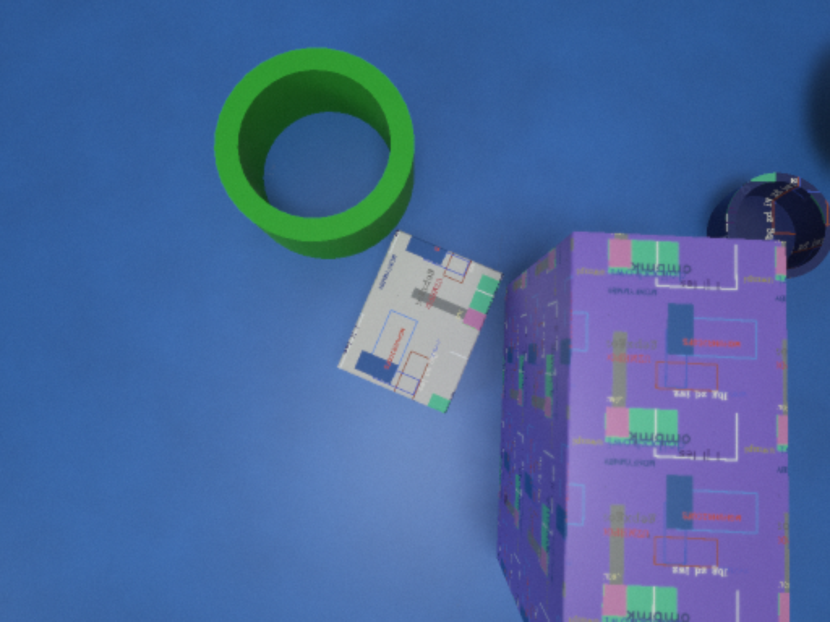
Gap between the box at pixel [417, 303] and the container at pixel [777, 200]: 5 in
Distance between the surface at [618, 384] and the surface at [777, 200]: 9 in
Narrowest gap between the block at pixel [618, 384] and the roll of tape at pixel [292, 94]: 3 in
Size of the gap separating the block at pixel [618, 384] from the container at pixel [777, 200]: 2 in
